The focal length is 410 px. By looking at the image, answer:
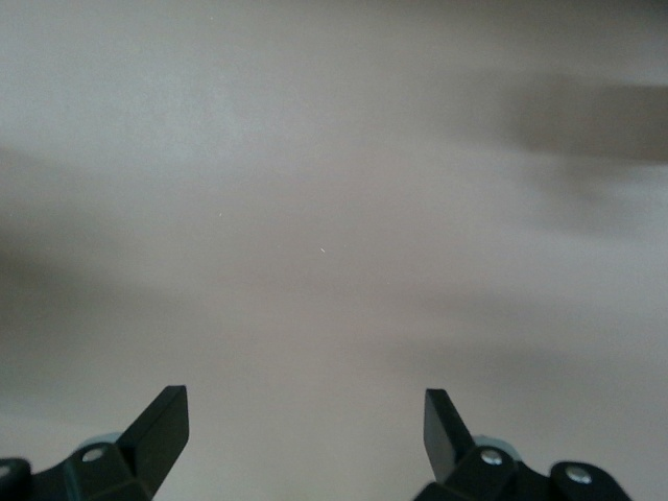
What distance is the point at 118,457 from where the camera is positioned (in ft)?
0.36

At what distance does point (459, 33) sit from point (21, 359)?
2.564 ft

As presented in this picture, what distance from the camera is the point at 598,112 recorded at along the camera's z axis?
1.693ft

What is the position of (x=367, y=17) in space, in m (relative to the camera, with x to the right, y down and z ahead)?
(0.040, -0.299, 0.511)

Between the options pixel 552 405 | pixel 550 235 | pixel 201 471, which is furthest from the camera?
pixel 201 471

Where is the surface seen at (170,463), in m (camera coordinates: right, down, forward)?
(-0.055, 0.071, 0.133)

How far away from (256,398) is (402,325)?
0.24m

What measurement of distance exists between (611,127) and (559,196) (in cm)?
10.6

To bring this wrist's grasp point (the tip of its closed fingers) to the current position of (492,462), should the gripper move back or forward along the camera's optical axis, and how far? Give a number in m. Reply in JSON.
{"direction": "back", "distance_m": 0.062}

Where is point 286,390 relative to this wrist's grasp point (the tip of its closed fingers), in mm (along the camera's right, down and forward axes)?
(-64, 146, 435)

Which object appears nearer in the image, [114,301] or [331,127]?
[331,127]

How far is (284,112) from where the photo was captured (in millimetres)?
534

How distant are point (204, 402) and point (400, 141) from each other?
0.48 metres

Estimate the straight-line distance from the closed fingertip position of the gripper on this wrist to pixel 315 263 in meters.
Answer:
0.40

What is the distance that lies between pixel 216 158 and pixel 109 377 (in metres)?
0.37

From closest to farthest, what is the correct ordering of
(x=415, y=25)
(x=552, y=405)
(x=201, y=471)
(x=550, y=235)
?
(x=415, y=25), (x=550, y=235), (x=552, y=405), (x=201, y=471)

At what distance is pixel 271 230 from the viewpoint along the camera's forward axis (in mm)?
560

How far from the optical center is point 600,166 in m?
0.53

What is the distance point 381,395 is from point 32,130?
0.62 m

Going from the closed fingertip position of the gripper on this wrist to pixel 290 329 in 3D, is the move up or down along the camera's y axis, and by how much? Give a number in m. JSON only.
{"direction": "down", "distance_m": 0.051}

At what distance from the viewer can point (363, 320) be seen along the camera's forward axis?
0.58 metres

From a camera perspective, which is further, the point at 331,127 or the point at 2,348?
the point at 2,348

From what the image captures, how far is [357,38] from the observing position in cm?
51.5

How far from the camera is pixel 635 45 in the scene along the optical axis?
502 mm

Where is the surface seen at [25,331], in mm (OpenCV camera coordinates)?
(-469, 119, 602)

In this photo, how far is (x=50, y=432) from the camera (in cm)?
62.8
